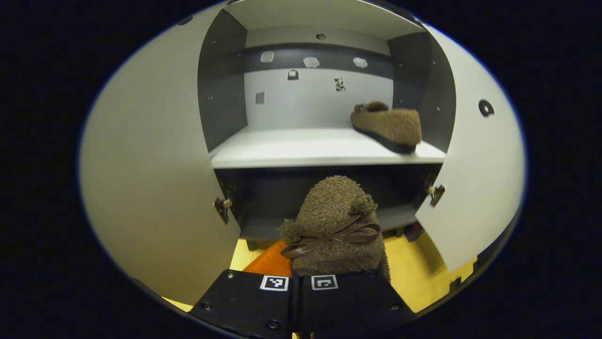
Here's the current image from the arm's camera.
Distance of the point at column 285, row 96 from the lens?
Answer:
40.7 cm from the camera.
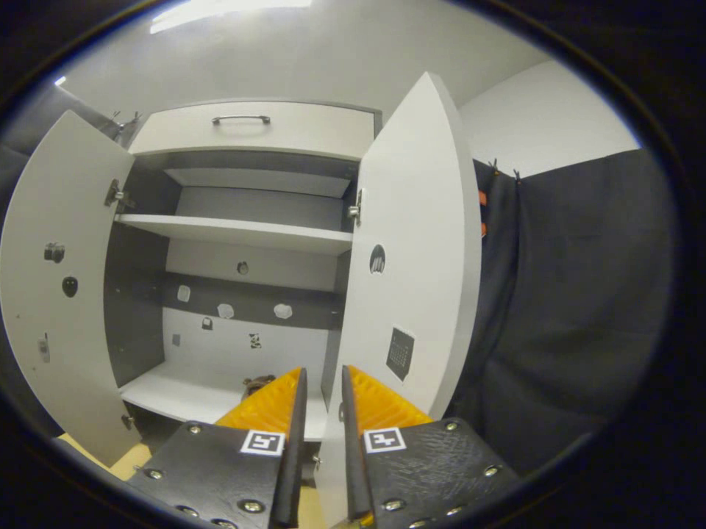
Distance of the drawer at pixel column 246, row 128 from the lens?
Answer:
34.3 cm from the camera.
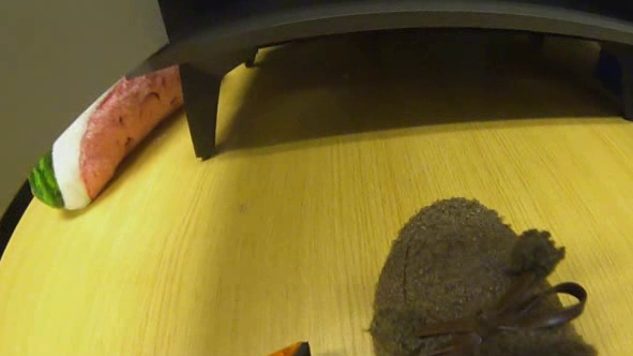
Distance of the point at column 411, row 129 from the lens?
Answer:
30.7 cm from the camera.
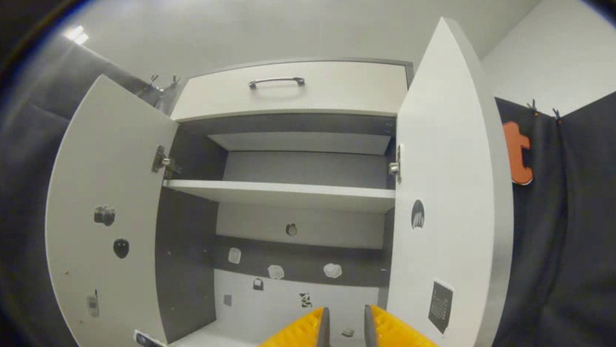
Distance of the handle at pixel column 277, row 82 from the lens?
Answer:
46.6 cm from the camera.
